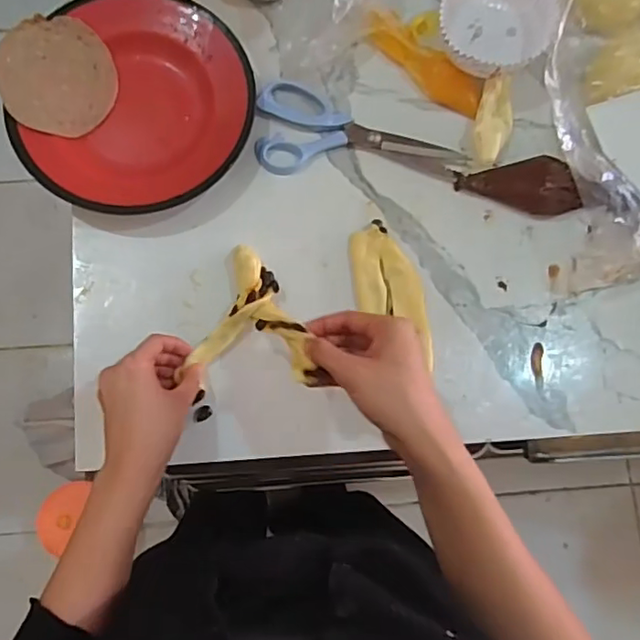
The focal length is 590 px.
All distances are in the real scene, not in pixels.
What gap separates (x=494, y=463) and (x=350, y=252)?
995mm

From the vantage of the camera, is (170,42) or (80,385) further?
(170,42)

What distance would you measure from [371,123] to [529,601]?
41.5cm

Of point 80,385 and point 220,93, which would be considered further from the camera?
point 220,93

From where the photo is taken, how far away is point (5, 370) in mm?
1308

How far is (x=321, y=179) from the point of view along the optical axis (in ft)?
1.772

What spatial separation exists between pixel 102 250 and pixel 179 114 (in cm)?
14.5

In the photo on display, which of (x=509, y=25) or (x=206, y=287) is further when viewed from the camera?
(x=509, y=25)

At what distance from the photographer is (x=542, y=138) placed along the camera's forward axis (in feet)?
1.845

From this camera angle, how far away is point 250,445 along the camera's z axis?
1.628ft

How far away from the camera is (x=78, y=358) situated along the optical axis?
1.589 ft

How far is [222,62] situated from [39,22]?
167mm

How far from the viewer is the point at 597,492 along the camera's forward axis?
4.415 feet

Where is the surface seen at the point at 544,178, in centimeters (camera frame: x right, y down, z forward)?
(19.6, -12.4, 54.7)

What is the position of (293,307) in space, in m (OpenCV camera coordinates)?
(-0.025, -0.010, 0.516)

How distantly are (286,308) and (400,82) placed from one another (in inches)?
9.53

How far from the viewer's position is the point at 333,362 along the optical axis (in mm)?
386

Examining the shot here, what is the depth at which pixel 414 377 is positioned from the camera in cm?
37.8

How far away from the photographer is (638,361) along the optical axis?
53.7 centimetres

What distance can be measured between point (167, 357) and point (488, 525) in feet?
0.901

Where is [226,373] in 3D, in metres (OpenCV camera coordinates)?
(-0.082, 0.047, 0.498)
